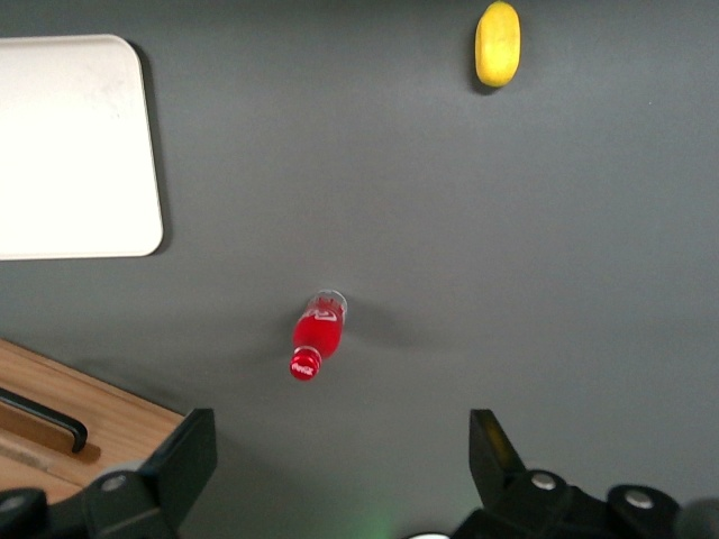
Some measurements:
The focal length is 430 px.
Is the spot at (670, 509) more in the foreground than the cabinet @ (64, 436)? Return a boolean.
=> true
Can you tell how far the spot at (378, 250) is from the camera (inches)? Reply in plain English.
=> About 22.6in.
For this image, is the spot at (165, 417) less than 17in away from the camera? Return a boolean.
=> false
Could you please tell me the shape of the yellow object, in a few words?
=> An elongated oval.
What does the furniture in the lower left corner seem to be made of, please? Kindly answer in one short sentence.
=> It seems to be made of light brown wood.
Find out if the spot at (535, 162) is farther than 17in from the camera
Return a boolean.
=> true
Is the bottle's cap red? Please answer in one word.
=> Yes
